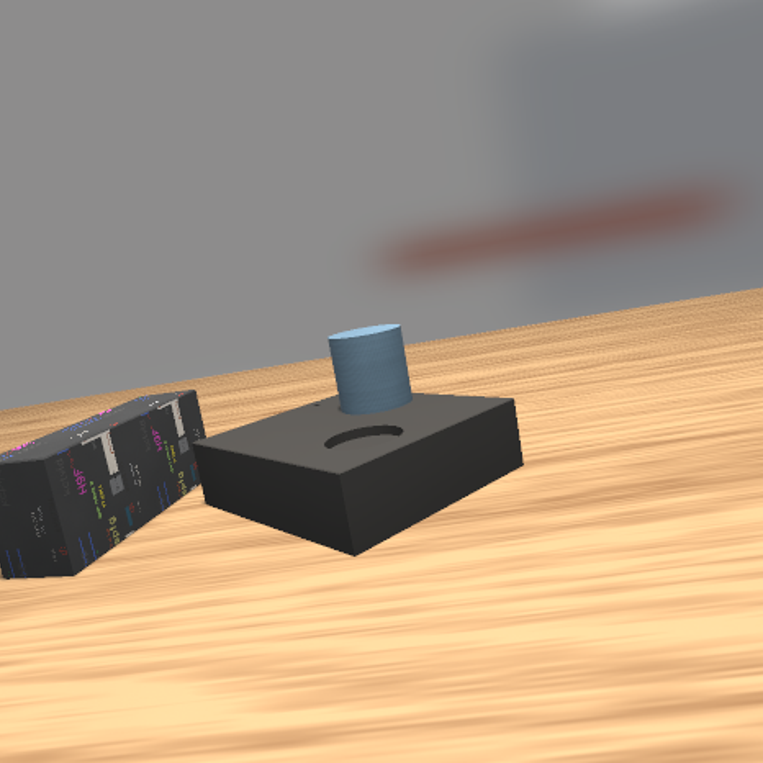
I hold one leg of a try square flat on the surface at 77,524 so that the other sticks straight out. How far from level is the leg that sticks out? 0 degrees
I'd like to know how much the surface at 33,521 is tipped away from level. 90 degrees
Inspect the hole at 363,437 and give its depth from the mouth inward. 0.005 metres
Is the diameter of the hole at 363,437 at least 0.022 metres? yes
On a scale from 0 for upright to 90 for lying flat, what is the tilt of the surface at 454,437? 0 degrees
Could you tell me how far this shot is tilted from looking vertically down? 80 degrees
